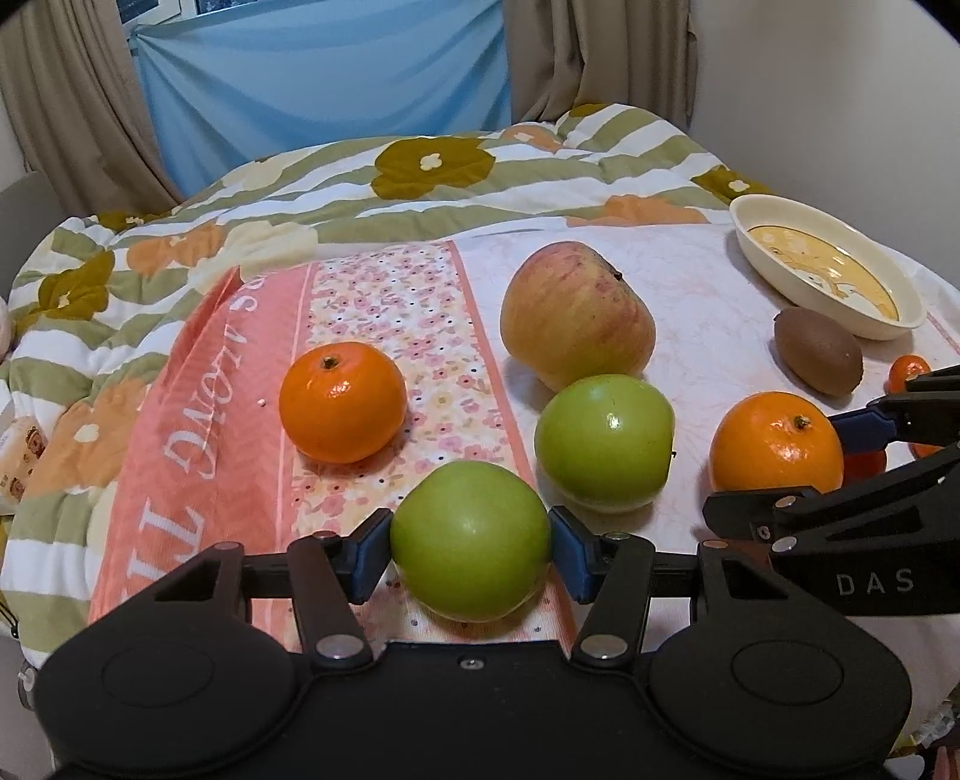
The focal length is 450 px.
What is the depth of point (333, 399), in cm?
17.8
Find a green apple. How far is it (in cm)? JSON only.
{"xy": [471, 531], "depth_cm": 12.2}
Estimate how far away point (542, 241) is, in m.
0.32
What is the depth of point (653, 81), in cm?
108.8
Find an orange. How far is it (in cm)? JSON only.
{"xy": [341, 393], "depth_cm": 17.9}
